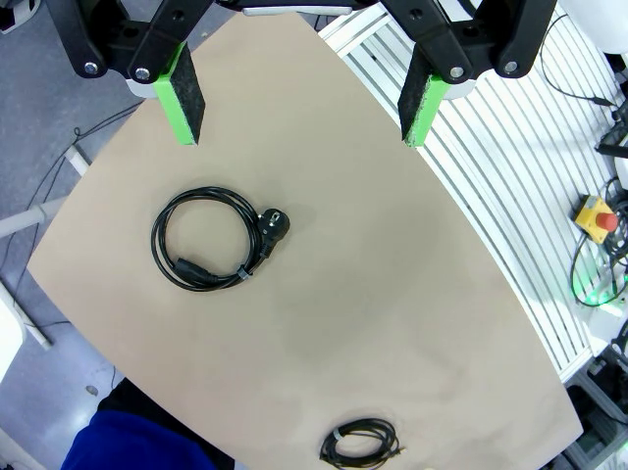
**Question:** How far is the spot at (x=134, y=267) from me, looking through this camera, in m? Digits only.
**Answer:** 0.481

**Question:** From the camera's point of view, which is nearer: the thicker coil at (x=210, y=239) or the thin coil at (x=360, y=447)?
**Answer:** thicker coil

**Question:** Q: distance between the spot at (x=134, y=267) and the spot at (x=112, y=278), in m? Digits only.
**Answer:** 0.047

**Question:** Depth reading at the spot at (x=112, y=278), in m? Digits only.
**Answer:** 0.484

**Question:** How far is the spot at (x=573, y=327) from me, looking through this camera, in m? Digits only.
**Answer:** 0.712

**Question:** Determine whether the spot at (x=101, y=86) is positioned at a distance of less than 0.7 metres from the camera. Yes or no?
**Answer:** no

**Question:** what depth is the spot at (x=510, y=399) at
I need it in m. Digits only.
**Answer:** 0.572

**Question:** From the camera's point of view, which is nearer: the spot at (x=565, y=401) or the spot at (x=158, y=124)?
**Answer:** spot at (x=158, y=124)

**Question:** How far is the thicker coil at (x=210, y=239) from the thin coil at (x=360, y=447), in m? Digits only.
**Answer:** 0.477

